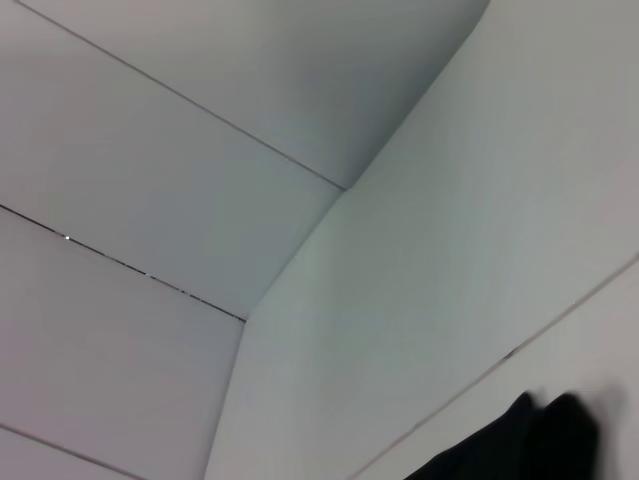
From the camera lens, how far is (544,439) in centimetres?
37.1

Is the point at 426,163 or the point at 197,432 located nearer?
the point at 426,163

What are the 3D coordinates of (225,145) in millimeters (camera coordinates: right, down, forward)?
(-169, -163, 1021)

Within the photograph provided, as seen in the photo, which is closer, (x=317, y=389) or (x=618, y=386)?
(x=618, y=386)

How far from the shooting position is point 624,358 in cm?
35.2

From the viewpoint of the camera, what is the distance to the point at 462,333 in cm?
51.6

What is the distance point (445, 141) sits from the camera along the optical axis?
0.759 meters

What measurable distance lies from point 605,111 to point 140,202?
0.825 m

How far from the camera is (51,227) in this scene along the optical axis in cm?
112.9

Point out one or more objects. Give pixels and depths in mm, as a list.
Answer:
- black shirt (519, 446): 381 mm

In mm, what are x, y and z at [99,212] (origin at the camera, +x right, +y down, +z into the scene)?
(-412, -54, 1110)

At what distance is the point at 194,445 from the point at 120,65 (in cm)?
63.4

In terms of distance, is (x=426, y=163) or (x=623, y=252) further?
(x=426, y=163)

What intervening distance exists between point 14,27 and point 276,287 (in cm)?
60.9

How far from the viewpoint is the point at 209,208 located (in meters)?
1.097

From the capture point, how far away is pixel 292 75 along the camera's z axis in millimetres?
942

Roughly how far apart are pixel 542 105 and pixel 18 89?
0.813 meters

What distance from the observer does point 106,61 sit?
94.7 cm
